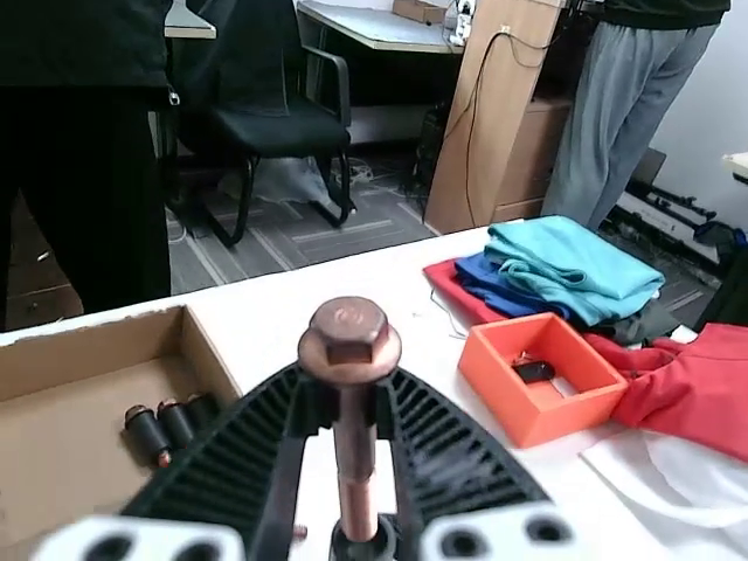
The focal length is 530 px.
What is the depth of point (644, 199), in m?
2.462
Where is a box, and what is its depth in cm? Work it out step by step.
Position in the image: (533, 411)
Endpoints: (501, 321), (582, 428)
Size in pixels = sqrt((582 - 501)^2 + (428 - 321)^2) = 134 px
Real size ≈ 11.4 cm
Distance = focal length * real size / size in pixels = 530 * 11.4 / 134 = 45.1 cm
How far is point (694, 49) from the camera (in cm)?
161.9
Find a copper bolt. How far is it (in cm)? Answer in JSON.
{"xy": [348, 347], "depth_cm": 12.1}
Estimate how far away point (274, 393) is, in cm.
11.3
